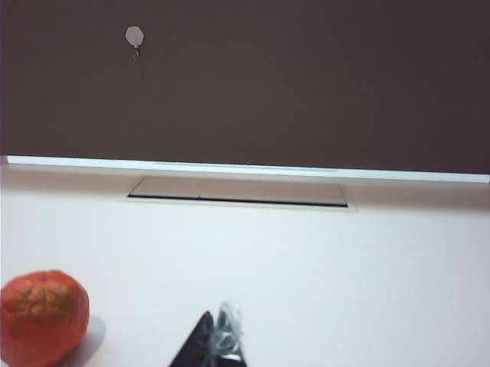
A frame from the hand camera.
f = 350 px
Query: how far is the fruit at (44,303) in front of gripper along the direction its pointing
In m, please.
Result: 0.112
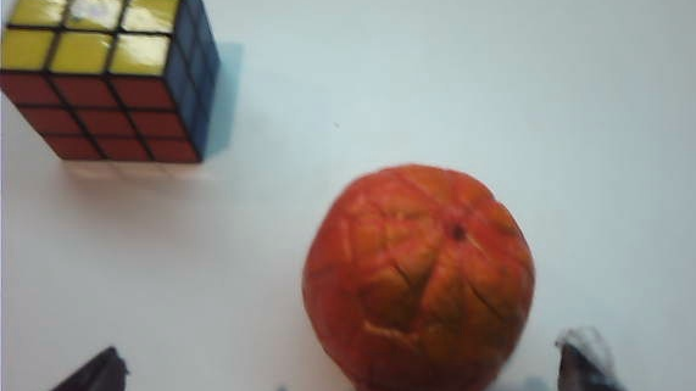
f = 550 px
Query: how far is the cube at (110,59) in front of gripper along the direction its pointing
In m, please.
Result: 0.109
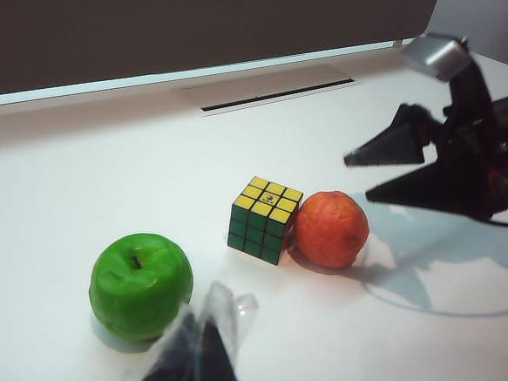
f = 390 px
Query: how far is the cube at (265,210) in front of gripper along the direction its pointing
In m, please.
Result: 0.252
